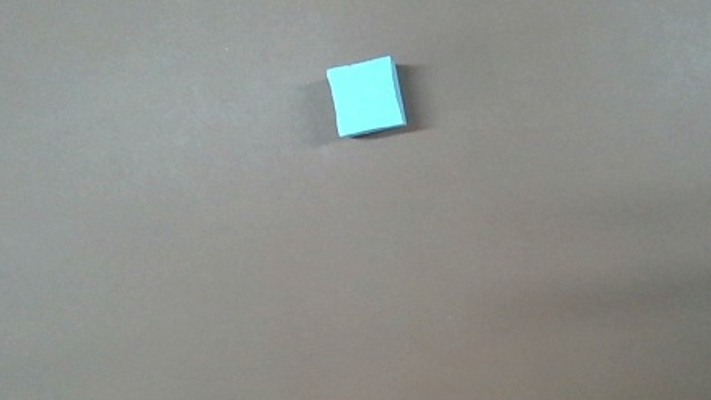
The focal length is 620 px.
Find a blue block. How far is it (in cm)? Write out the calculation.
Position in the image: (365, 96)
Edges: (360, 62), (374, 134)
Size in pixels = √((374 − 360)² + (134 − 62)²) = 73 px
Actual size ≈ 6.3 cm
Distance = focal length × actual size ÷ size in pixels = 620 × 6.3 ÷ 73 = 53.5 cm
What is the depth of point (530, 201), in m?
0.614
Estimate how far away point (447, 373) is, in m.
0.651
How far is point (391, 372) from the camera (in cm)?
65.3
